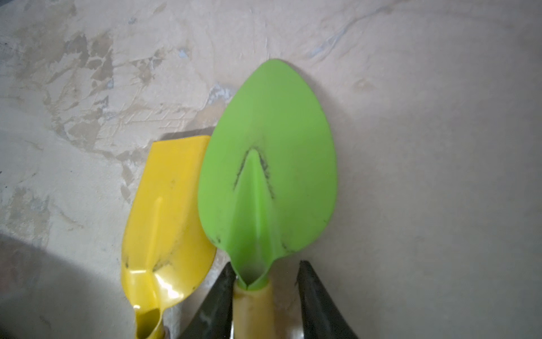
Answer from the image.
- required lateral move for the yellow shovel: left
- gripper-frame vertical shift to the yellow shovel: up: 0.5 inches
